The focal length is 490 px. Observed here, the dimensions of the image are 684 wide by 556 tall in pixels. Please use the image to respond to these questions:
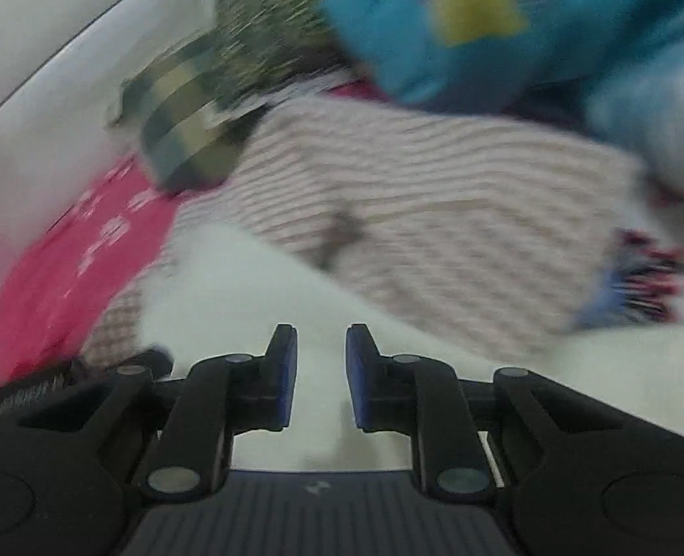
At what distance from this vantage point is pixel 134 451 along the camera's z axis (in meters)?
0.075

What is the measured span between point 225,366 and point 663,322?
27.4 centimetres

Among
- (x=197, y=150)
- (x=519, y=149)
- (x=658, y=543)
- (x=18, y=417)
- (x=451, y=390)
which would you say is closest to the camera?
(x=658, y=543)

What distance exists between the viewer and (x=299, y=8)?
49.6 cm

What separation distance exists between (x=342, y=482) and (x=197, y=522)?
0.020 meters

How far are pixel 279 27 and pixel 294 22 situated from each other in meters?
0.019

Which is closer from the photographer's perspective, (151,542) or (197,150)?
(151,542)

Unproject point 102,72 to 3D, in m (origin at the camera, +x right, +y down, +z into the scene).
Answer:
(-0.398, -0.337, 0.696)

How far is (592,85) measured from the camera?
303mm

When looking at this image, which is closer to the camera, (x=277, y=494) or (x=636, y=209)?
(x=277, y=494)

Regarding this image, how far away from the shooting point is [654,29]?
252 mm

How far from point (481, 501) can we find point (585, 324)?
0.847 feet

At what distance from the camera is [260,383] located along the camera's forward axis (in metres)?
0.097

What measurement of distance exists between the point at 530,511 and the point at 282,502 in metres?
0.031

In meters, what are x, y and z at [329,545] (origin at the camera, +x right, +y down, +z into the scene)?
(-0.001, 0.031, 0.051)

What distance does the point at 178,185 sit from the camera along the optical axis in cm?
57.4

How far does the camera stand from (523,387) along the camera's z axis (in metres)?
0.087

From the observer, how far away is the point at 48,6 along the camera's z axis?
59.9cm

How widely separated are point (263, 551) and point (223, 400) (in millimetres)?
36

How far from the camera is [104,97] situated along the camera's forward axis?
717 mm

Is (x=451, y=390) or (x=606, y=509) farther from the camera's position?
(x=451, y=390)

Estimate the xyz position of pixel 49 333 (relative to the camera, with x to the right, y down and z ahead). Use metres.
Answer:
(-0.363, 0.076, 0.535)

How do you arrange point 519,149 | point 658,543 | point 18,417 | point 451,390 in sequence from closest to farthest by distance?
point 658,543
point 18,417
point 451,390
point 519,149
